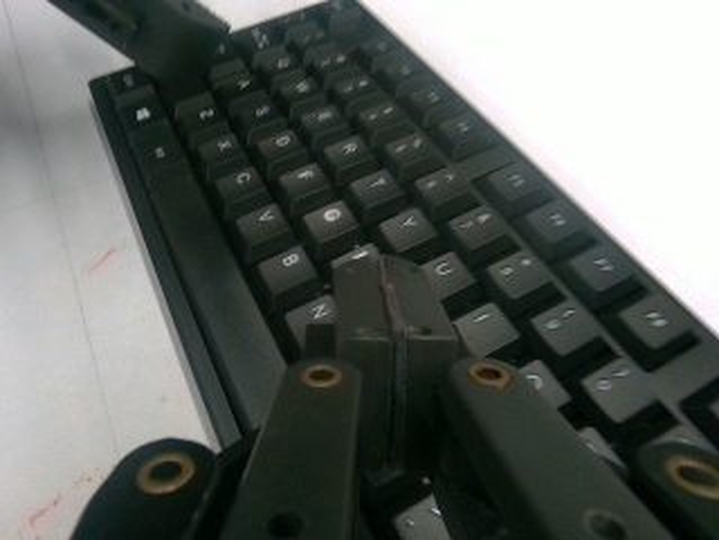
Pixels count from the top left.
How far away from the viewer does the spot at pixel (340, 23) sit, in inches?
about 8.4 in
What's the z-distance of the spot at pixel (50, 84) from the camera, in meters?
about 0.215 m
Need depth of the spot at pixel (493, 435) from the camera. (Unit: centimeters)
about 5.9 cm
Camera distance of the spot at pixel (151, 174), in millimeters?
about 163 mm
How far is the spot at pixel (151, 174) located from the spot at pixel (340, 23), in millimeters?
about 110 mm
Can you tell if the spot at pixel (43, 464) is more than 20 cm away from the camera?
no
